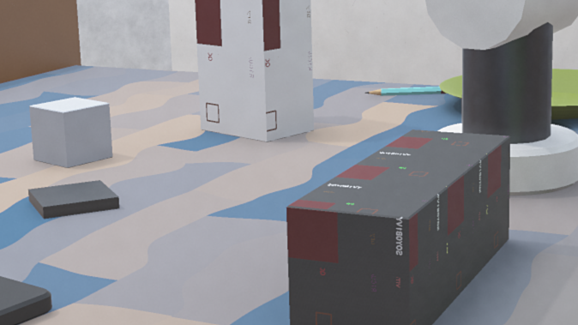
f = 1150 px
farther of the cube at column 71, row 132 and the pencil at column 406, row 91: pencil
the spot at column 541, row 163 distance to camera (m): 0.85
the spot at column 34, row 133 camera distance (m): 1.01
distance the box at column 254, row 45 to the pencil at column 406, row 91 (m): 0.27
the box at column 254, row 45 distance to camera (m): 1.05
distance from camera to the spot at column 447, row 138 (m): 0.74
